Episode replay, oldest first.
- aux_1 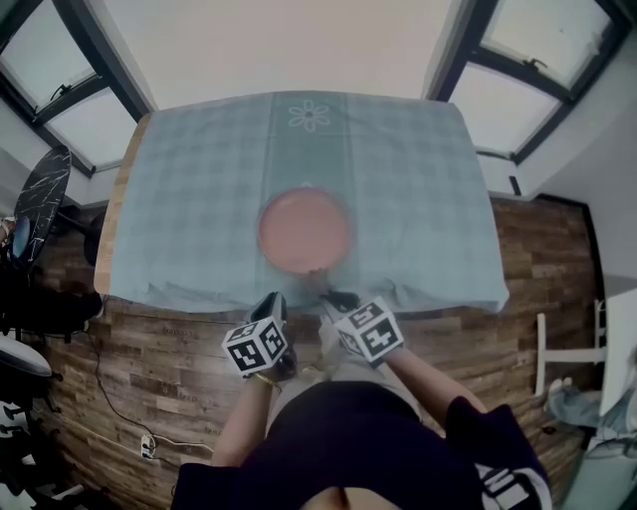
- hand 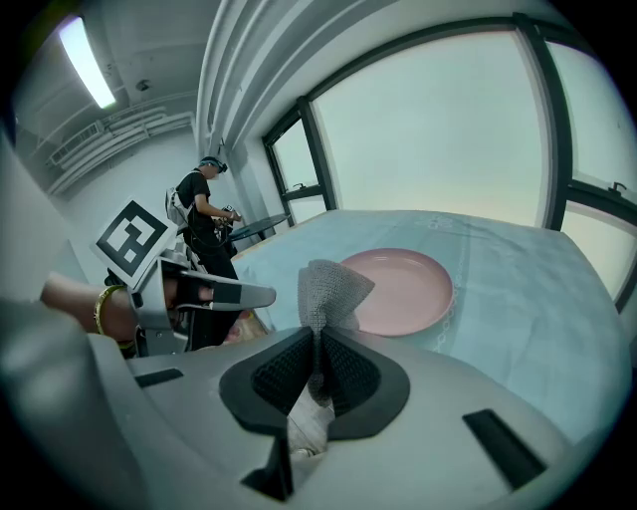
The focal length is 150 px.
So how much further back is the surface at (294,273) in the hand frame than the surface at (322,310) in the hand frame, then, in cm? 33.8 centimeters.
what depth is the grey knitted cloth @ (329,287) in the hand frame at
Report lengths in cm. 11.5 centimeters.
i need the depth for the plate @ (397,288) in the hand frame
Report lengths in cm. 28.4 centimeters.
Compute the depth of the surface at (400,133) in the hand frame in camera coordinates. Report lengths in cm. 72.2 centimeters.
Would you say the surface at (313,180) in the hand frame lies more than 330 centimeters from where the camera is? Nope.
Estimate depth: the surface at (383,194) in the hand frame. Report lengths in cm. 104.0 centimeters.
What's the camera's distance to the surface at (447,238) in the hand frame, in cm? 38.9 centimeters.
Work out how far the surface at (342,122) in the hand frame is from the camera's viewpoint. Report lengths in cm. 95.5 centimeters.
